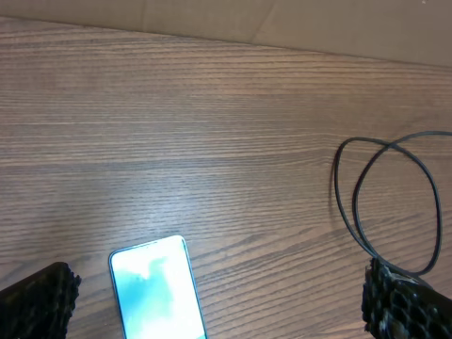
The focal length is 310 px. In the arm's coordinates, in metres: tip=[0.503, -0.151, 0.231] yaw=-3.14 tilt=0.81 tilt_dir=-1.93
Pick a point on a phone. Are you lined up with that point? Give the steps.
Phone: pixel (152, 274)
Spot straight below the gripper: (141, 264)
Error right in the image ≈ 0.011 m
Error up in the image ≈ -0.009 m
Image right, in the arm's axes = (cos(yaw), sin(yaw)) = (cos(-3.14), sin(-3.14)) = (-1.000, -0.002)
Image up, in the arm's axes = (-sin(yaw), cos(yaw)) = (0.002, -1.000)
Move = error right × image right + error up × image up = 0.011 × (-1.000, -0.002) + (-0.009) × (0.002, -1.000) = (-0.011, 0.009) m
Target = tip + move = (0.503, -0.151) + (-0.011, 0.009) = (0.492, -0.142) m
Length of the move = √((-0.011)² + 0.009²) = 0.014 m
Lined up (within 0.02 m)? 0.014 < 0.02, so yes
